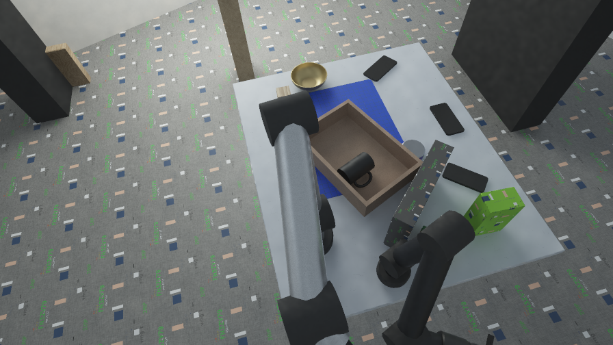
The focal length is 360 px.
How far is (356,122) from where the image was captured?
4.559 ft

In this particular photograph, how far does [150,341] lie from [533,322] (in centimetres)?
170.2

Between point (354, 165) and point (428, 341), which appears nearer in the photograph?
point (428, 341)

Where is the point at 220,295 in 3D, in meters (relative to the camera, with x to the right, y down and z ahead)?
(-0.408, 0.583, 1.704)

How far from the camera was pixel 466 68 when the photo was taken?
7.894 ft

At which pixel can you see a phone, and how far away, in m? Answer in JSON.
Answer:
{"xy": [380, 68], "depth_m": 1.545}

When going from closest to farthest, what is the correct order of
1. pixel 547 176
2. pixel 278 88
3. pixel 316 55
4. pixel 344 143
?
pixel 344 143 < pixel 278 88 < pixel 547 176 < pixel 316 55

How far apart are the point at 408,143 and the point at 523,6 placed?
116.8cm

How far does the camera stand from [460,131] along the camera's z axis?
134.4 cm

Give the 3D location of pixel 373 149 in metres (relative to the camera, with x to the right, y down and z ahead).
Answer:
(0.248, -0.084, 1.320)

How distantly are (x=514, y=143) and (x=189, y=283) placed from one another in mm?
1954

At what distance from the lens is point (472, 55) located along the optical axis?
90.98 inches

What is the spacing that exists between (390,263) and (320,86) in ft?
2.65

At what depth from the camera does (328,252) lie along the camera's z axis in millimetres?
1120

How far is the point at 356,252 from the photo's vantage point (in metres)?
1.12

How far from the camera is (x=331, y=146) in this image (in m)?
1.34

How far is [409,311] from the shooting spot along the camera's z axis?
0.77 m

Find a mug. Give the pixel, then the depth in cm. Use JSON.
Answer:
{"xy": [357, 169], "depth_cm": 119.1}

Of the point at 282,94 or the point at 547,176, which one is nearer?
the point at 282,94

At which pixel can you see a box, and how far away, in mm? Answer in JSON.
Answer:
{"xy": [494, 210], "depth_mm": 985}
